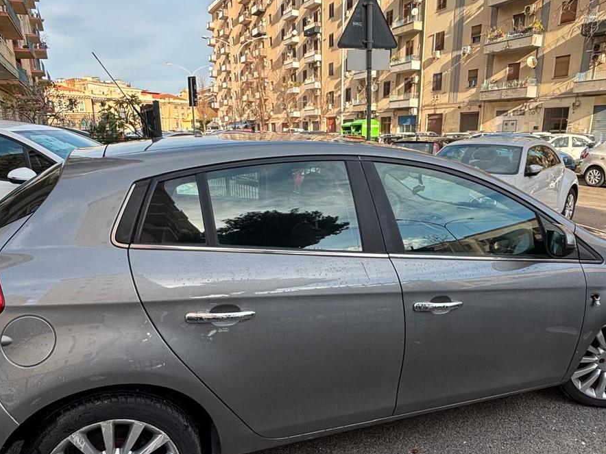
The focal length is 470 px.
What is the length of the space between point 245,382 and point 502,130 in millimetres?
34244

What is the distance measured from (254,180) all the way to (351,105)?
4797 centimetres

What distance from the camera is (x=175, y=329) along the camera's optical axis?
1.75 metres

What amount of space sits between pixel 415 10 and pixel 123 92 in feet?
87.5

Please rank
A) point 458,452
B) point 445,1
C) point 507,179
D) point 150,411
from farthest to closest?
point 445,1
point 507,179
point 458,452
point 150,411

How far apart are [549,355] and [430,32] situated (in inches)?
1538

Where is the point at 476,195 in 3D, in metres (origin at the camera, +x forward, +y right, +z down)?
(2.41, 0.89, -0.16)

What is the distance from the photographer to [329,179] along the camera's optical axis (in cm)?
214

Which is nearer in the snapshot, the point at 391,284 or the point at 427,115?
the point at 391,284

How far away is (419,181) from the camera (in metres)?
2.31

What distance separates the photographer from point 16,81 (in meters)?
23.2

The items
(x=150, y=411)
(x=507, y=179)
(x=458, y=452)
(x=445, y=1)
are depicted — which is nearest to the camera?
(x=150, y=411)

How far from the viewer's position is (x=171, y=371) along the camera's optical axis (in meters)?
1.74

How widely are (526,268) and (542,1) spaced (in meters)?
33.5

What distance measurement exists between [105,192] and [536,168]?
743 centimetres

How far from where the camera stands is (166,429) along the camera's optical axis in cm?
179

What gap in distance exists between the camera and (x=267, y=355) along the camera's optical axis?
6.17 feet

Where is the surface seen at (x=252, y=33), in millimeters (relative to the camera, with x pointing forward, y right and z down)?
(64890, -6840, -26039)

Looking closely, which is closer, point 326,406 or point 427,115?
point 326,406

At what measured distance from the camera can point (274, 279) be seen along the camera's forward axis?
1.86 m

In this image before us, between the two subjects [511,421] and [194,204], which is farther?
[511,421]

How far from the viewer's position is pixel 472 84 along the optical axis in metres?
34.2

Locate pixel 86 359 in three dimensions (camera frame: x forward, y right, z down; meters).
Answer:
(1.64, -0.78, 0.48)
